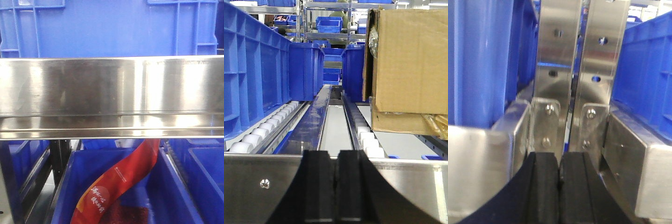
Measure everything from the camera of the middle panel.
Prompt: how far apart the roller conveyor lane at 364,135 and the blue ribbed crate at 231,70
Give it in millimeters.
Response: 220

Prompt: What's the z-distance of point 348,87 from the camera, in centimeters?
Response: 70.0

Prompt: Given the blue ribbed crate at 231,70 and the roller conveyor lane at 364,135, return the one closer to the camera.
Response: blue ribbed crate

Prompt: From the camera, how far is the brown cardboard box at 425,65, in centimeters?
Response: 34.1

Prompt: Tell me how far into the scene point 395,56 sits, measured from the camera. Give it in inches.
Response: 13.5

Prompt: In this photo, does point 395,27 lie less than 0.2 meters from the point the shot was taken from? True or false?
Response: False

